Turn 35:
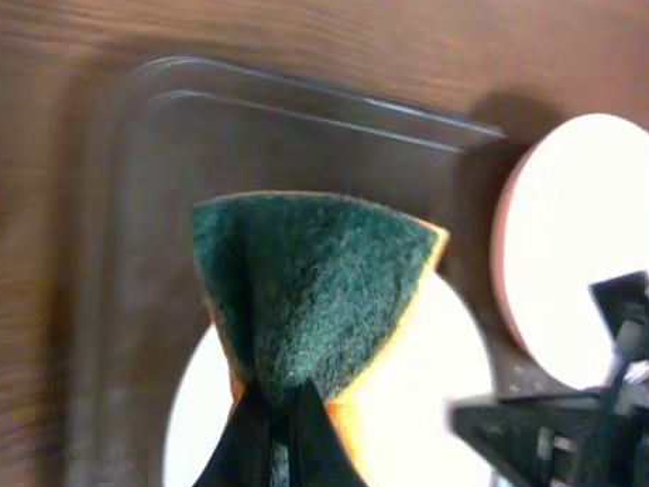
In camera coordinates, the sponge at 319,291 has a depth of 9.1cm.
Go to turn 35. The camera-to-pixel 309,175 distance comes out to 24.6cm.
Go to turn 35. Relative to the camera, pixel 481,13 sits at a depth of 33.9cm.
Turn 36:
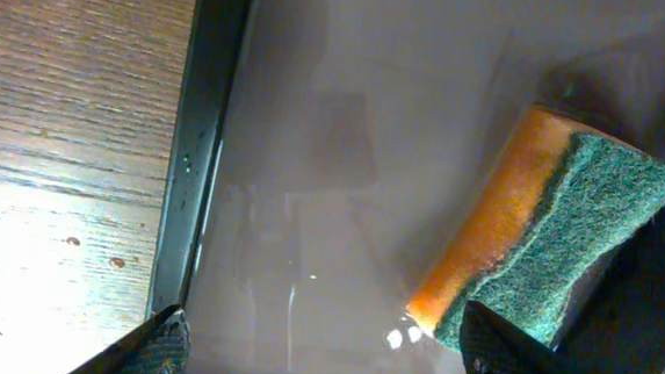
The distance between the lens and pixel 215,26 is 10.6cm.
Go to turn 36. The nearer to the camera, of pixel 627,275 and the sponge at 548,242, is the sponge at 548,242.
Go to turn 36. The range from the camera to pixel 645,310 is 15.1cm.
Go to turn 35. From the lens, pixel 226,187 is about 22.1cm away.
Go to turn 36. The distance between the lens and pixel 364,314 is 16.2cm.
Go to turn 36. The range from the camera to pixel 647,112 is 14.3cm.
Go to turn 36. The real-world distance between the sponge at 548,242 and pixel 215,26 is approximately 12.6cm.
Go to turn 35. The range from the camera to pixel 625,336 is 22.5cm.
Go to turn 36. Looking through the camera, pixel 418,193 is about 14.3cm away.
